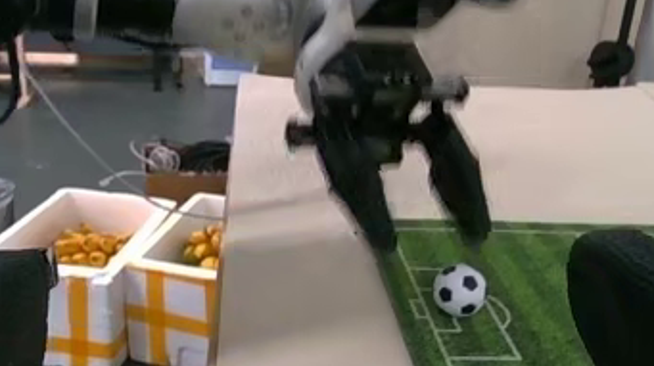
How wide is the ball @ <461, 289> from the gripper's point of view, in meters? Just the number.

0.021

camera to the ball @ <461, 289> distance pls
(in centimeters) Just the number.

30.8

